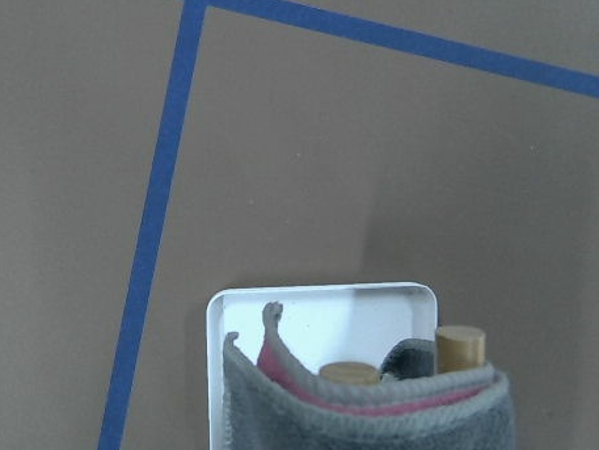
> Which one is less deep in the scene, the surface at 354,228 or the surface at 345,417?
The surface at 345,417
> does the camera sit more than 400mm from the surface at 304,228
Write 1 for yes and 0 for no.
0
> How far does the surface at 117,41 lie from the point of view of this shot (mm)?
263mm
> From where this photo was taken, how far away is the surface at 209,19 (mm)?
268mm
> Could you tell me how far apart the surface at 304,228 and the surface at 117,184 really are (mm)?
86mm
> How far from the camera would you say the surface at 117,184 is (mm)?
266mm
